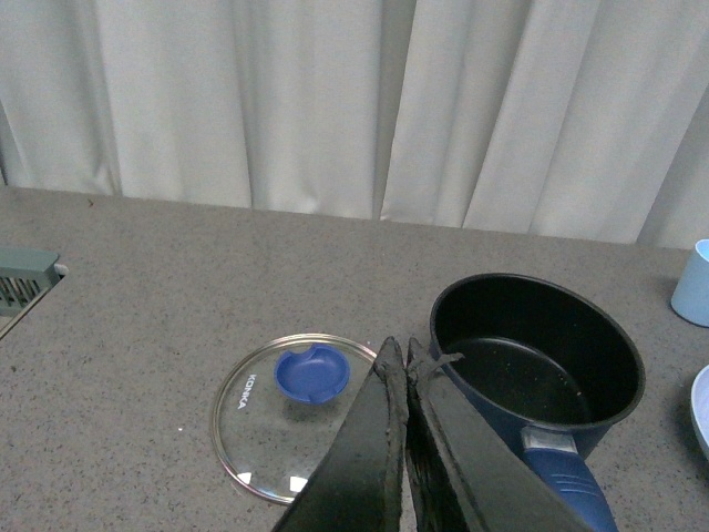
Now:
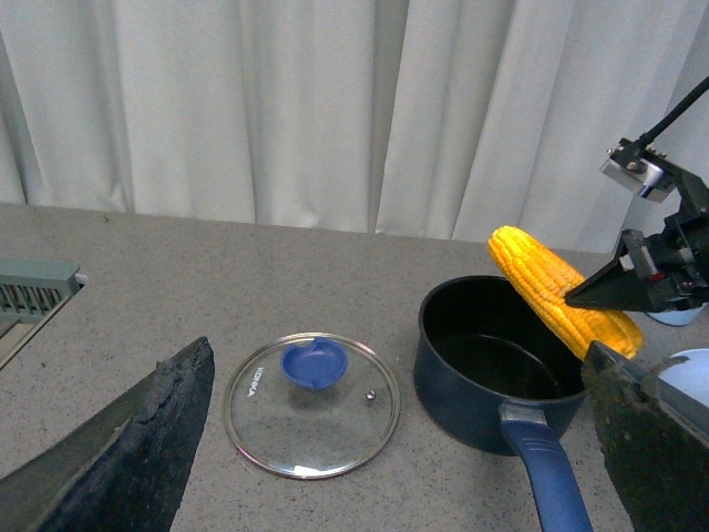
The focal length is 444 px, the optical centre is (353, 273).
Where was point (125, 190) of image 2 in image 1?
[112, 172]
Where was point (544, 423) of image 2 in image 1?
[574, 452]
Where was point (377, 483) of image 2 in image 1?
hidden
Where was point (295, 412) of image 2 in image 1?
[290, 426]
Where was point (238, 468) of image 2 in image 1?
[226, 492]
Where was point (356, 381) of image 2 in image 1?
[359, 389]
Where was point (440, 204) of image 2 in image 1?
[451, 189]
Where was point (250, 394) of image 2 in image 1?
[241, 405]
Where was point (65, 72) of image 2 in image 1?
[39, 39]
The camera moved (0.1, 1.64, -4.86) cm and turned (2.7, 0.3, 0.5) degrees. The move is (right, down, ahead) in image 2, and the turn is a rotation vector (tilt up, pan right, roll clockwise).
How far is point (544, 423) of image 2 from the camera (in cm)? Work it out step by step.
Same point in image 1: (574, 452)
Lens distortion: small
Without the rotation = (574, 452) rotated by (-2.7, -0.3, -0.5) degrees = (577, 474)
Parallax in y = 474 − 423 = 51 px
Pixels from centre = 474 − 273 = 201 px
Depth = (focal length × move down − pixels from centre × move ahead) ÷ parallax = (444 × 1.64 − 201 × (-4.86)) ÷ 51 = (728.16 − (-976.86)) ÷ 51 = 1705.02 ÷ 51 = 33.4 cm
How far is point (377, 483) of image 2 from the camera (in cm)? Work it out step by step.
Same point in image 1: hidden, so can't triangulate
Depth ≈ 36.3 cm
